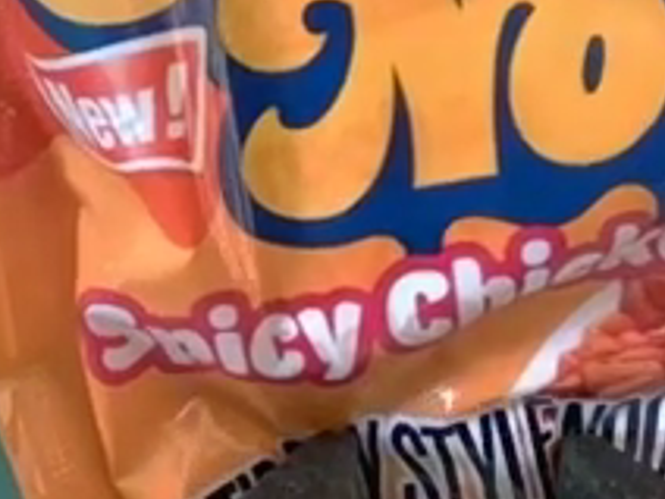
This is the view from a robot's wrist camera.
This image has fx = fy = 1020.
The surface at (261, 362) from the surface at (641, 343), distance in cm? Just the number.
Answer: 3.8
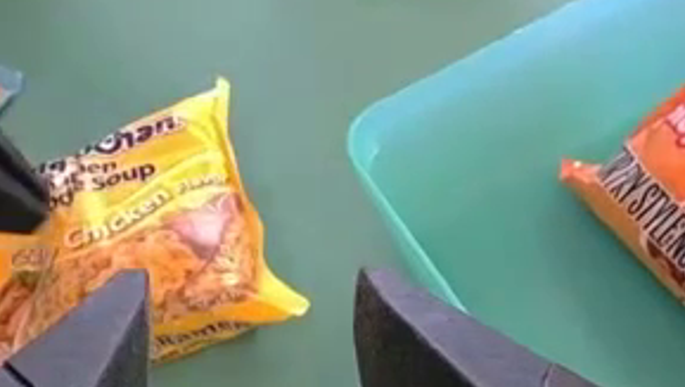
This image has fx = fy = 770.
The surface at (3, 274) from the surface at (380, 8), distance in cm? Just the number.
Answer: 22.4
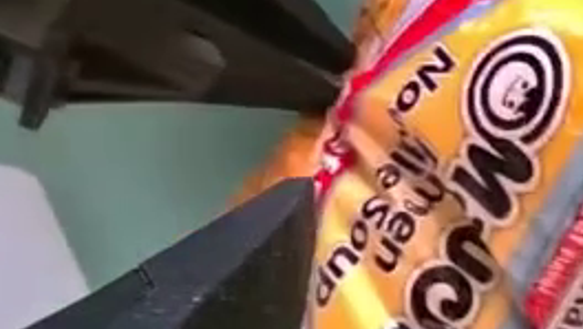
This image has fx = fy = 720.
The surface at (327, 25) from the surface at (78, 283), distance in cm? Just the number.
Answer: 12.6
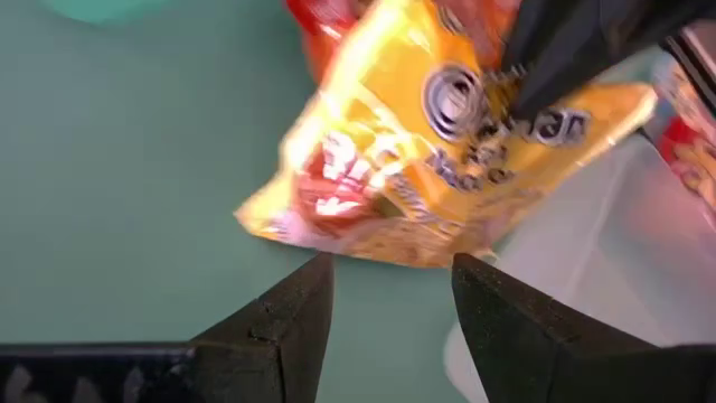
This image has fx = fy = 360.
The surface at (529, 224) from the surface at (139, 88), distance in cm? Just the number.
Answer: 23.9
